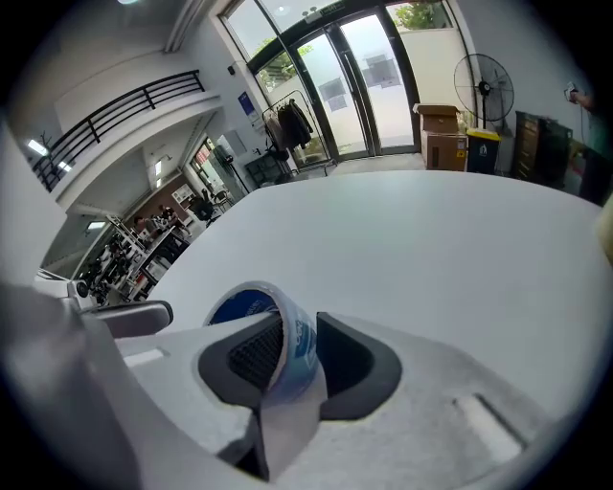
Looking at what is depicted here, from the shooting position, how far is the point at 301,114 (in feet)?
6.36

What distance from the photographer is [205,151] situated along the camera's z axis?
4049 mm

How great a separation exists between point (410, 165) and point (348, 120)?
1297mm

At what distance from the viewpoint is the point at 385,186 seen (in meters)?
0.20

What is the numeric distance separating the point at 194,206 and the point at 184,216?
2.64 m

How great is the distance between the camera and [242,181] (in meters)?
3.07

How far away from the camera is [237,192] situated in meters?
3.75

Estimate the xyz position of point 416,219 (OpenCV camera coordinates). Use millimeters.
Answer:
(128, -25, 139)

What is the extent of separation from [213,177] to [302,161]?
3.61 m

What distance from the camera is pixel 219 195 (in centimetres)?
445.6

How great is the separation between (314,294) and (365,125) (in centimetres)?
285.1

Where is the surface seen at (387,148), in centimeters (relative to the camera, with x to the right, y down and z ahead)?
(143.6, -158.8, 201.1)

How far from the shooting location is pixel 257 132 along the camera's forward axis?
8.603 ft

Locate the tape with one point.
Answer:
[287,331]

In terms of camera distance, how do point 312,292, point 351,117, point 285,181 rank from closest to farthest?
point 312,292, point 351,117, point 285,181

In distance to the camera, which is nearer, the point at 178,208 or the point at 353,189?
the point at 353,189

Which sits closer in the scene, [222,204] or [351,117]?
[351,117]

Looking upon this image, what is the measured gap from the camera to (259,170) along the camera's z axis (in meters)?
3.29
